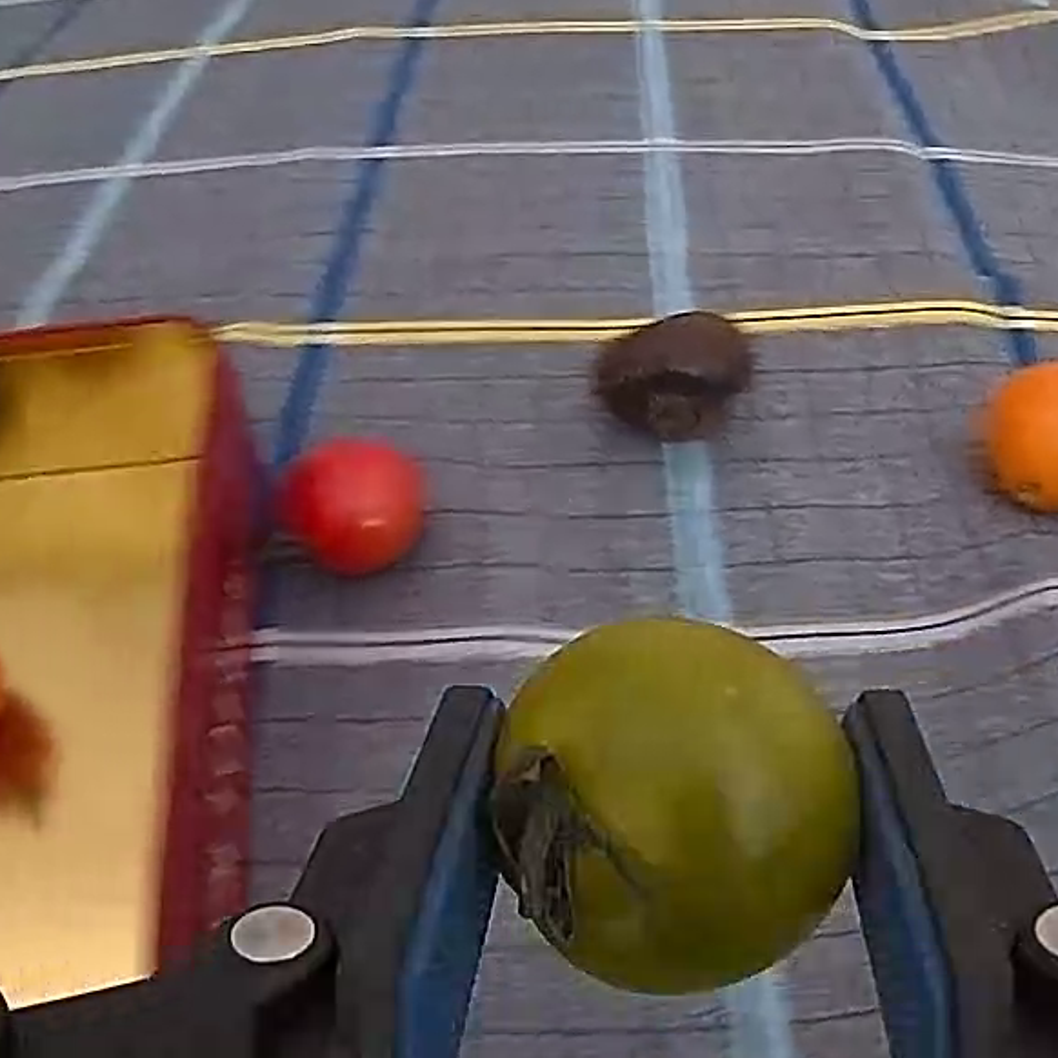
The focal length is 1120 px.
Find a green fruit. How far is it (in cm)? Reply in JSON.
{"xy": [669, 771], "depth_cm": 9.2}
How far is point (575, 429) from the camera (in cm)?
28.9
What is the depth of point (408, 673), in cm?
23.4
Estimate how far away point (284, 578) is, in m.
0.25
